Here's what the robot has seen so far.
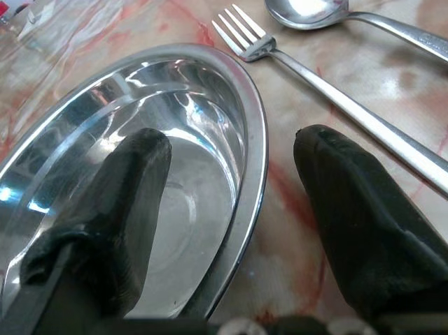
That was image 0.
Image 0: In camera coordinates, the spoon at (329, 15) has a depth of 152 millimeters.
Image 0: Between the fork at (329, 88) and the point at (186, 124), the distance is 72 millimeters.
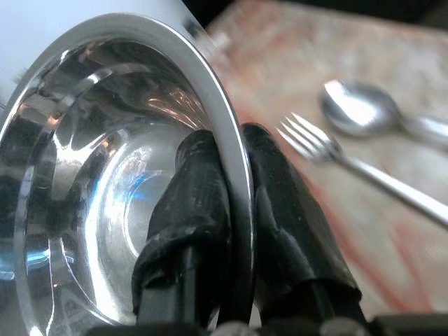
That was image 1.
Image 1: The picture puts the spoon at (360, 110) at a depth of 205 millimeters.
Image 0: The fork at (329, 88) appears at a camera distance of 125 millimeters.
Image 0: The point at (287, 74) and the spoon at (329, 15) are 43 millimeters apart.
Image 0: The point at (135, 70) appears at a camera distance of 146 millimeters.
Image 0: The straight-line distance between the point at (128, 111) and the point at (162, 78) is 33 millimeters.
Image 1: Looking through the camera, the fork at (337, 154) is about 198 millimeters away.
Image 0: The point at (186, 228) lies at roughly 122 millimeters from the camera.
